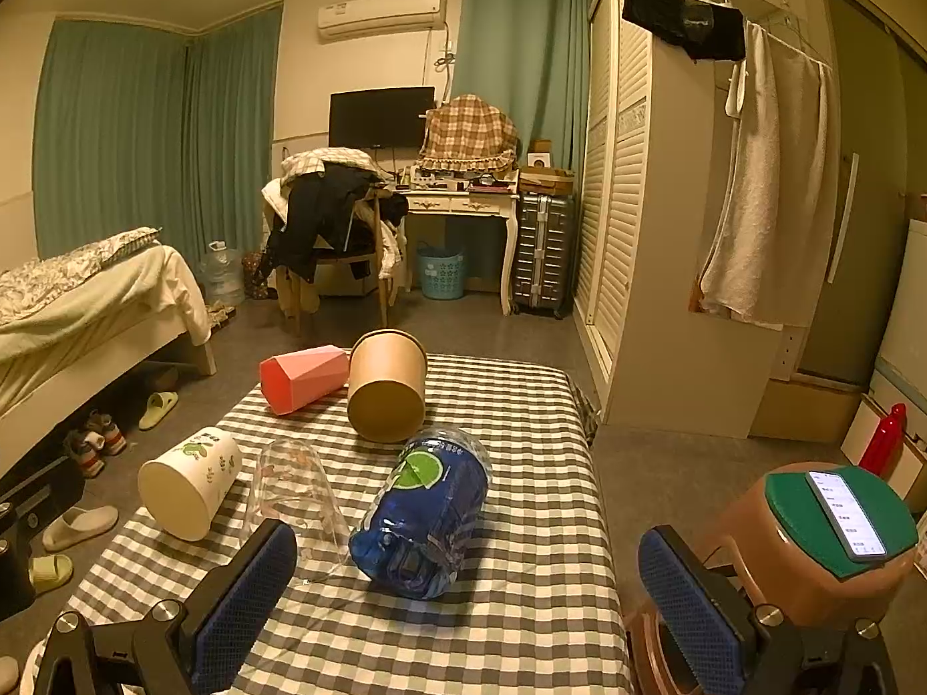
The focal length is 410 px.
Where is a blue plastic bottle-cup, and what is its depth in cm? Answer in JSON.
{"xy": [427, 512], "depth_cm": 23.1}
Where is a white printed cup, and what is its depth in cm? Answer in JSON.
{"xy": [190, 490], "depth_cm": 23.7}
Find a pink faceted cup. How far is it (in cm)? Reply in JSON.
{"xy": [303, 378], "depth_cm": 40.6}
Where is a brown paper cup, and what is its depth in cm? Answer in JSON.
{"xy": [388, 386], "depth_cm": 36.0}
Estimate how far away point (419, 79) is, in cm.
208.1
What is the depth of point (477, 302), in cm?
255.8
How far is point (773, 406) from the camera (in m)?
1.264
